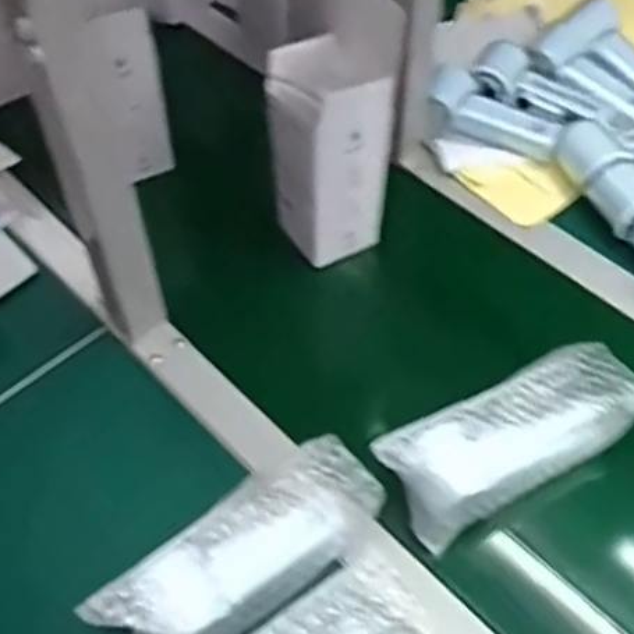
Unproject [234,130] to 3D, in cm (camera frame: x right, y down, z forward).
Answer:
(-9.6, -21.8, 93.9)

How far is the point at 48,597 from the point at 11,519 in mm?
71

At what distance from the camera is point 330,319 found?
1.018m

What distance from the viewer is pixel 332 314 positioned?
101.4 centimetres

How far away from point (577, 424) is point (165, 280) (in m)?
0.574

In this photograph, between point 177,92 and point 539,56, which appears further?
point 177,92

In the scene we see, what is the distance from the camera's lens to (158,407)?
715 millimetres

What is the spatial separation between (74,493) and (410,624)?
0.316m

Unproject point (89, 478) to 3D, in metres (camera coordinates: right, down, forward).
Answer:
(-0.194, 0.138, 0.687)

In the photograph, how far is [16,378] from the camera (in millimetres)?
693

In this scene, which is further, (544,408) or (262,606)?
(544,408)

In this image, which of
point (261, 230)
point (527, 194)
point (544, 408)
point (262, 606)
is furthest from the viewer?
point (261, 230)

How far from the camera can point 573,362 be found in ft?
2.059

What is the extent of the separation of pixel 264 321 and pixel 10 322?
1.202 feet

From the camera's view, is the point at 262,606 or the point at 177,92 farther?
the point at 177,92

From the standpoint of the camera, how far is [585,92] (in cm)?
84.3

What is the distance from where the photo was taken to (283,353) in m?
1.030

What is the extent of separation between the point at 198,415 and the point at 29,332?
0.168 m

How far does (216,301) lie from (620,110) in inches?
20.26

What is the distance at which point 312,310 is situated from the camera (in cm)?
101.4

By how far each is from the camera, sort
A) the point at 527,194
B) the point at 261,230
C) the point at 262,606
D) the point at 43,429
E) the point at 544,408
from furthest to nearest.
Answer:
the point at 261,230 → the point at 527,194 → the point at 43,429 → the point at 544,408 → the point at 262,606

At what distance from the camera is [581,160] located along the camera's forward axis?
30.69 inches

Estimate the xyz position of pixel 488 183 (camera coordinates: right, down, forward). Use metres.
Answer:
(0.176, -0.137, 0.831)
